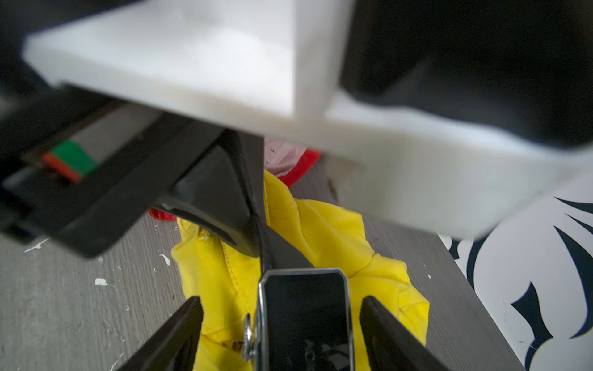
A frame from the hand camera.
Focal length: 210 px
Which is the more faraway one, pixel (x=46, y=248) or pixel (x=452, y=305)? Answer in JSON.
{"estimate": "pixel (x=452, y=305)"}

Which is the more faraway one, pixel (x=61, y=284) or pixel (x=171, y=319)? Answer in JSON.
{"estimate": "pixel (x=61, y=284)"}

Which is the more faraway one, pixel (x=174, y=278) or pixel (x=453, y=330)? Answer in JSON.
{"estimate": "pixel (x=453, y=330)"}

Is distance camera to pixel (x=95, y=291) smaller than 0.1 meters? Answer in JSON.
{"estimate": false}

